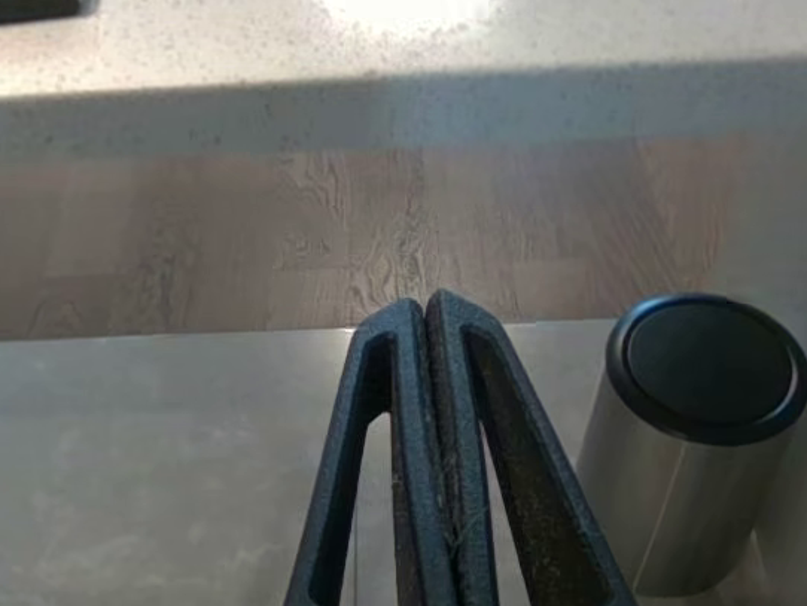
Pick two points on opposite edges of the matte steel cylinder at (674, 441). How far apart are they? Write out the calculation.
Physical size ~ 19.3 cm
Edge pixels: (593, 406), (771, 483)
Size in pixels = sqrt((771 - 593)**2 + (483 - 406)**2) = 194 px
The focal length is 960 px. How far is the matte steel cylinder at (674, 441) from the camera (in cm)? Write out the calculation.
Distance from the camera = focal length * physical size / size in pixels = 960 * 19.3 / 194 = 95.5 cm
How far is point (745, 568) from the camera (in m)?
1.132
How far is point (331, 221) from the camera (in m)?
1.559
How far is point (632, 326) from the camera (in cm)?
100.3
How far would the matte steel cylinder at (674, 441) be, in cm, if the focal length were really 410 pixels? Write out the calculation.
Distance from the camera = focal length * physical size / size in pixels = 410 * 19.3 / 194 = 40.8 cm
